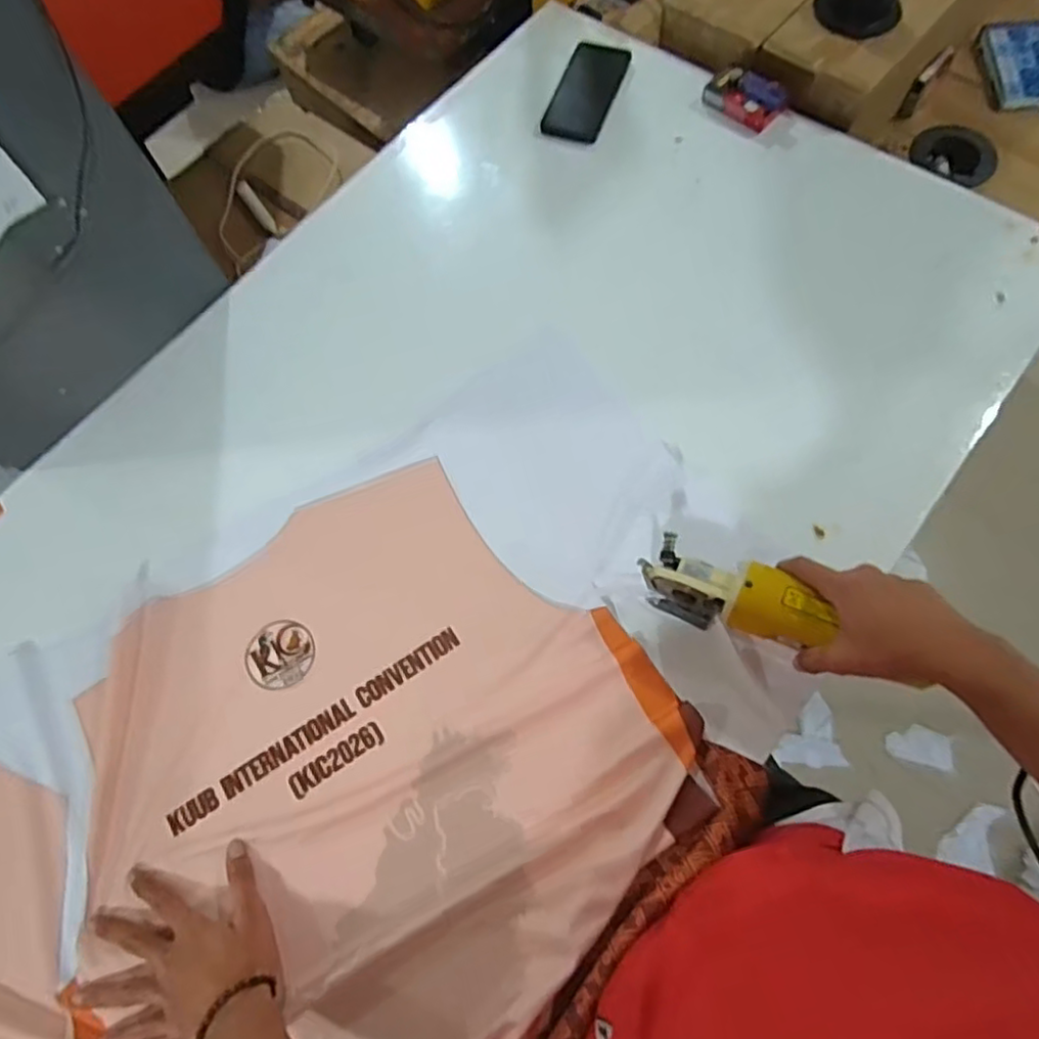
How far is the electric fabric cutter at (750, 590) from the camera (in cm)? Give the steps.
Edges: (638, 565), (837, 630)
Physical span across the view ≈ 18.8 cm
Span in the image = √((837 − 638)² + (630 − 565)²) = 209 px
Focal length ≈ 660 px
Distance from the camera = focal length × physical span / span in the image = 660 × 18.8 / 209 = 59.4 cm
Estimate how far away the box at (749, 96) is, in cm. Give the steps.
Edges: (712, 78), (778, 116)
Physical span across the view ≈ 9.8 cm
Span in the image = √((778 − 712)² + (116 − 78)²) = 76 px
Distance from the camera = focal length × physical span / span in the image = 660 × 9.8 / 76 = 85.1 cm
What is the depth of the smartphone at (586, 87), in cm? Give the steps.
Edges: (606, 46), (564, 140)
Physical span across the view ≈ 13.8 cm
Span in the image = √((606 − 564)² + (140 − 46)²) = 103 px
Distance from the camera = focal length × physical span / span in the image = 660 × 13.8 / 103 = 88.4 cm
